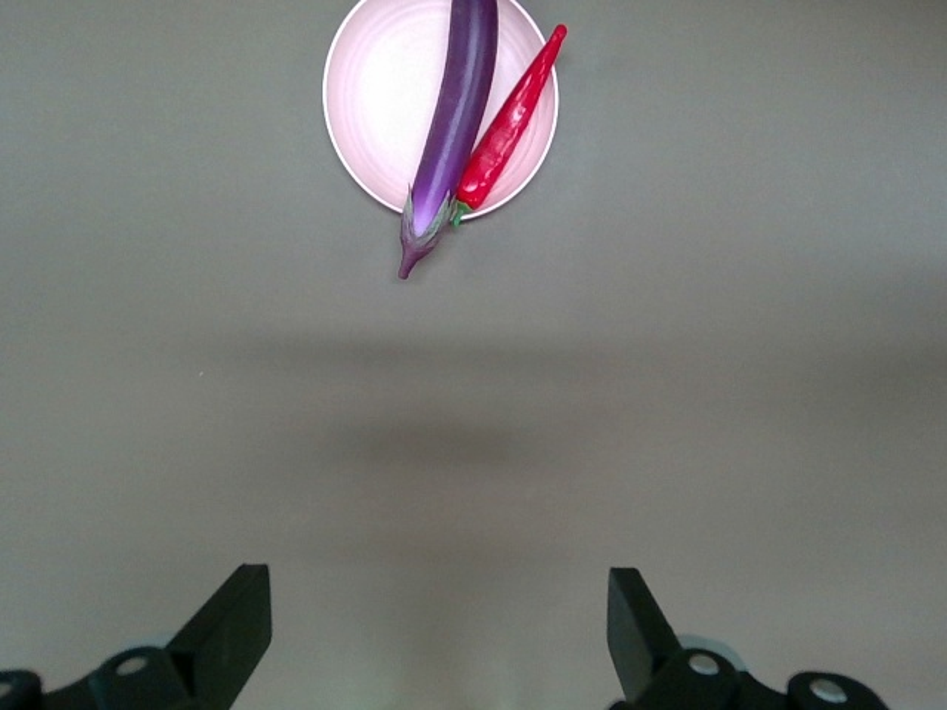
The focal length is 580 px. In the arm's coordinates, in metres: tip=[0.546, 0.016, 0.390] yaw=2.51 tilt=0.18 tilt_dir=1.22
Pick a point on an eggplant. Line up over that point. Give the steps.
Eggplant: pixel (465, 82)
Spot straight below the gripper: (446, 321)
Offset right in the picture: about 0.021 m
Offset up in the picture: about 0.200 m
Picture right, in the arm's axes = (cos(yaw), sin(yaw)) = (cos(2.51), sin(2.51)) = (-0.807, 0.590)
Picture up, in the arm's axes = (-sin(yaw), cos(yaw)) = (-0.590, -0.807)
Move = offset right * picture right + offset up * picture up = 0.021 * (-0.807, 0.590) + 0.200 * (-0.590, -0.807) = (-0.135, -0.149) m
Target = tip + move = (0.546, 0.016) + (-0.135, -0.149) = (0.411, -0.133) m
Length of the move = sqrt((-0.135)^2 + (-0.149)^2) = 0.201 m
Lined up before moving (within 0.02 m)? 0.201 >= 0.02, so no
